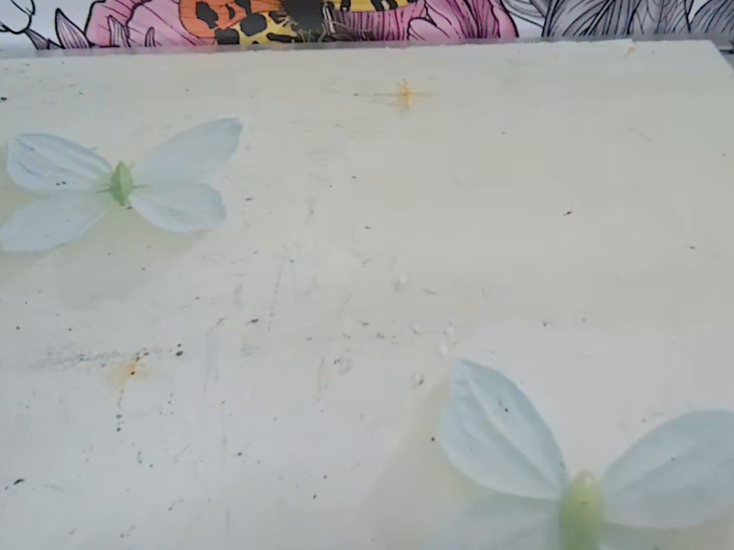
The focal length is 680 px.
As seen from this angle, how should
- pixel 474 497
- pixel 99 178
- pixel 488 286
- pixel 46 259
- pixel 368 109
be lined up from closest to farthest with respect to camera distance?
pixel 474 497, pixel 488 286, pixel 46 259, pixel 99 178, pixel 368 109

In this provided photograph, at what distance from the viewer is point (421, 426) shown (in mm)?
228

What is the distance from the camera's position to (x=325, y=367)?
248 millimetres

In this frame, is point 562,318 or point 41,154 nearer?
point 562,318

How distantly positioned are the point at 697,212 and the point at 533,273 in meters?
0.087

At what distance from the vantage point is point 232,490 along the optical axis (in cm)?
22.0

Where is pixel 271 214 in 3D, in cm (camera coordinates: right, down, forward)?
(-3.8, -2.5, 30.4)

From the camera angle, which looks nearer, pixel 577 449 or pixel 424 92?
pixel 577 449

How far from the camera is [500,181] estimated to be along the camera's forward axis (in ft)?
1.009

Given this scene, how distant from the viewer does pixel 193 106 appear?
1.189 ft

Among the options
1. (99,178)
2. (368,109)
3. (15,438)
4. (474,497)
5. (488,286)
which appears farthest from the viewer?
(368,109)

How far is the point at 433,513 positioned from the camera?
0.681 ft

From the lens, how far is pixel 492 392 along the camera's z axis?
0.765 ft

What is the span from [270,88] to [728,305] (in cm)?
24.8

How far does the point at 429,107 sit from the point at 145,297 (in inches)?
6.36

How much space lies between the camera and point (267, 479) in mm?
221

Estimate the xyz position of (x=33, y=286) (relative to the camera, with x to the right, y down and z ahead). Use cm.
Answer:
(-12.2, 0.3, 28.5)

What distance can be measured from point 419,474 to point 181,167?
183 millimetres

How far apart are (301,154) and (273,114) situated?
35 millimetres

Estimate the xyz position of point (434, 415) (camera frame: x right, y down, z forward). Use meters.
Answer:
(0.025, 0.044, 0.230)

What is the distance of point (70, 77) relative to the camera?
386 mm

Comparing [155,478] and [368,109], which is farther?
[368,109]

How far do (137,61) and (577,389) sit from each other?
294mm
